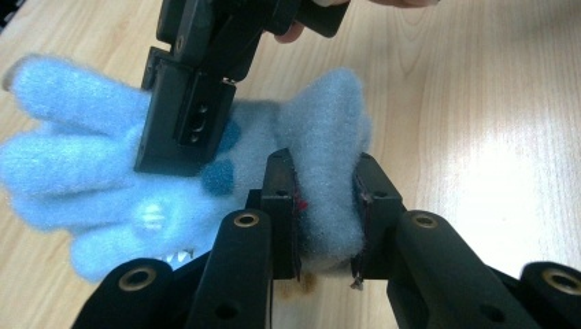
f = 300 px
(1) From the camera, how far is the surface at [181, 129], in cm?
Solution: Around 8.9 centimeters.
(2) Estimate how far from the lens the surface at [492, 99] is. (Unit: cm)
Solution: Around 17.9 centimeters.
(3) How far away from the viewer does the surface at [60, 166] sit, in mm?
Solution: Around 95 millimeters.
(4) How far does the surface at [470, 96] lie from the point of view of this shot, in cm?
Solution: Around 18.3 centimeters.
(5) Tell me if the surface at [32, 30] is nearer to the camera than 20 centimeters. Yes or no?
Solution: No.
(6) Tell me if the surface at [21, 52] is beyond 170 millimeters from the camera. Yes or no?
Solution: Yes.
